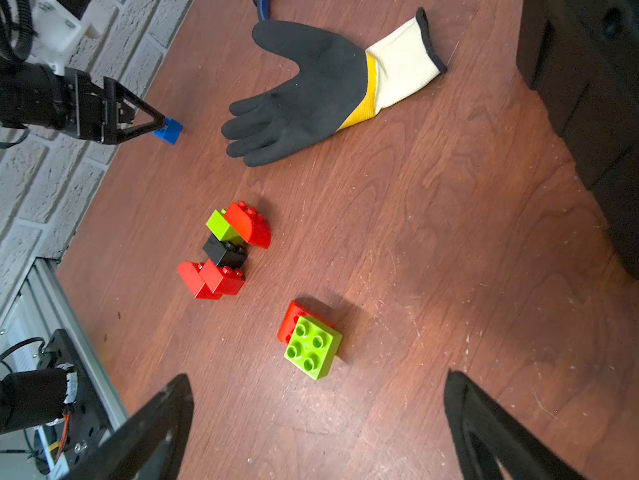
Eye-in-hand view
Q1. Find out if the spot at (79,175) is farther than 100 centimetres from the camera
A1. No

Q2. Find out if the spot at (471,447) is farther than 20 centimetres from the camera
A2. No

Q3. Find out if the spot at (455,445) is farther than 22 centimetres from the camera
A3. No

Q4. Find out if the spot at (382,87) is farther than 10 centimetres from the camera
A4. Yes

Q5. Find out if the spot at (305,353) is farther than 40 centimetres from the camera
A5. No

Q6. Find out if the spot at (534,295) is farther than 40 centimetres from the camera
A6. No

